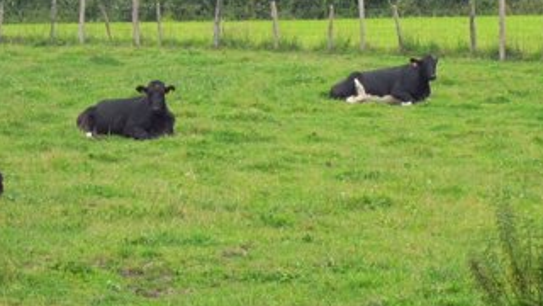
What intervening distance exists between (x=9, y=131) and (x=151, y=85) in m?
2.53

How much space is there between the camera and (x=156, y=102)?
2352 centimetres

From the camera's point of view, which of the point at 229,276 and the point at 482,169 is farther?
the point at 482,169

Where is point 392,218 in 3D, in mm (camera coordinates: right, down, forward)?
(1423, 766, 16666)

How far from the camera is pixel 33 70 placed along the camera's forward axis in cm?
3361

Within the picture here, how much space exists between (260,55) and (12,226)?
873 inches

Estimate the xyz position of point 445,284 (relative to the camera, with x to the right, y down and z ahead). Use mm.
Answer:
(1582, 1197, 12924)

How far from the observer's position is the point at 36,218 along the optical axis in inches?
638

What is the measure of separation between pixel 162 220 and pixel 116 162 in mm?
4925

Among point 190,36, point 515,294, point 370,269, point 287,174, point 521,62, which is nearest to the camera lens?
point 515,294

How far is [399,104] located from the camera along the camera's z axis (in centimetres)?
2821

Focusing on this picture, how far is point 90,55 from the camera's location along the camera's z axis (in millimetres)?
37050

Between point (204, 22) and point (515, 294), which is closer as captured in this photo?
point (515, 294)

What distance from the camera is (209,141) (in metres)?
22.9

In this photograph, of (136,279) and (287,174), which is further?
(287,174)

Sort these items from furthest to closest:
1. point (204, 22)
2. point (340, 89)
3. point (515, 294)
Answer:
point (204, 22) > point (340, 89) > point (515, 294)

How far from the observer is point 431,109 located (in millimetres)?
27199

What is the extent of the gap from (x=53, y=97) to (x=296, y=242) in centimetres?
1410

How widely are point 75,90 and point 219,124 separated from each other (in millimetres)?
5855

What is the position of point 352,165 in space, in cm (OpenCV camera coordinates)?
(117, 18, 2057)

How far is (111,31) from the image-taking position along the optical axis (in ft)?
159

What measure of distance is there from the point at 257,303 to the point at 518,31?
3316cm

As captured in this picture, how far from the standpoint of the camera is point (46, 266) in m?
13.7
